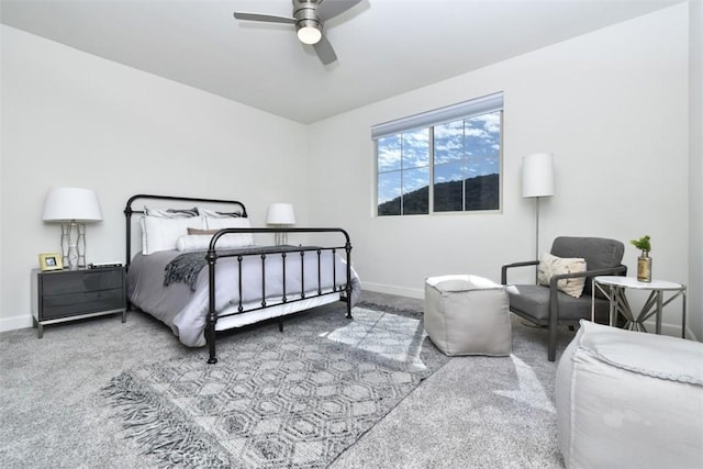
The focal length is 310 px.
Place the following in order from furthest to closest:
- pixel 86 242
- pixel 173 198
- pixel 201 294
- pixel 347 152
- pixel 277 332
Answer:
pixel 347 152 > pixel 173 198 > pixel 86 242 > pixel 277 332 > pixel 201 294

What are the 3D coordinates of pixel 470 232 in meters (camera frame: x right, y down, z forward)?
(1.30, -0.02, 3.39)

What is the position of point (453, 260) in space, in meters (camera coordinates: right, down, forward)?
(1.15, 0.30, 3.51)

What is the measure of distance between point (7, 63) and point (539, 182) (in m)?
4.66

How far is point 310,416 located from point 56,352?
201 centimetres

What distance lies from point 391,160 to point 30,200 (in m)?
3.76

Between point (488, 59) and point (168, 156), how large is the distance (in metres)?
3.63

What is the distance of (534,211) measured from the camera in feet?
9.82

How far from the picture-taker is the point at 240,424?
1.34m

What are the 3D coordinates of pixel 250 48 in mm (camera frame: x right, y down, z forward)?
(-949, -1754, 2930)

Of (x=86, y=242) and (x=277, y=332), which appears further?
(x=86, y=242)

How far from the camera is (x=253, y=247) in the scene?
3.11 meters

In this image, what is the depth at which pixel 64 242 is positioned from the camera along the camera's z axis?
2908mm

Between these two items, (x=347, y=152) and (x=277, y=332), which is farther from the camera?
(x=347, y=152)

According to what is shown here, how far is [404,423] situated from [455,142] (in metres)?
3.11

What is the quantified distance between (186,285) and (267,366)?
2.74 ft

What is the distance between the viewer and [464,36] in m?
2.75

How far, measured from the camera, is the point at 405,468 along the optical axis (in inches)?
43.0

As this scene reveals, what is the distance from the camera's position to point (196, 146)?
3818 mm

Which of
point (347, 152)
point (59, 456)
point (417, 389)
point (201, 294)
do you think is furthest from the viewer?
point (347, 152)

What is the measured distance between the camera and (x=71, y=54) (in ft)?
9.66

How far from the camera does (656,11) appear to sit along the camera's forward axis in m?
2.42

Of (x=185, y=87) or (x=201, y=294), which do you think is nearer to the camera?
(x=201, y=294)
